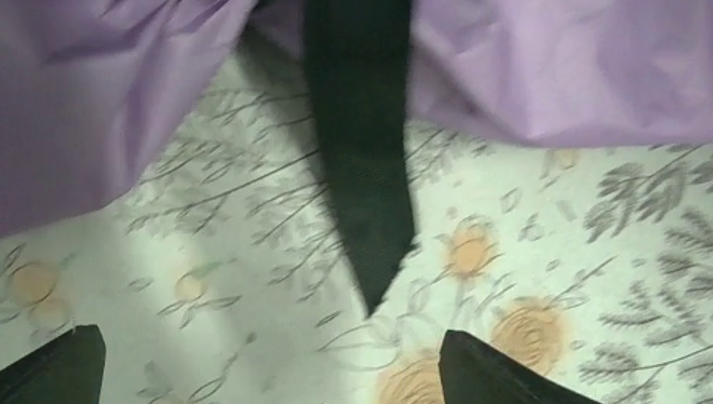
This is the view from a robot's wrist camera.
From where the picture was taken, point (203, 341) is about 7 inches away.
Comparing point (0, 3) and point (53, 262), the more distant object is point (53, 262).
The depth of point (685, 314) is 10 inches.
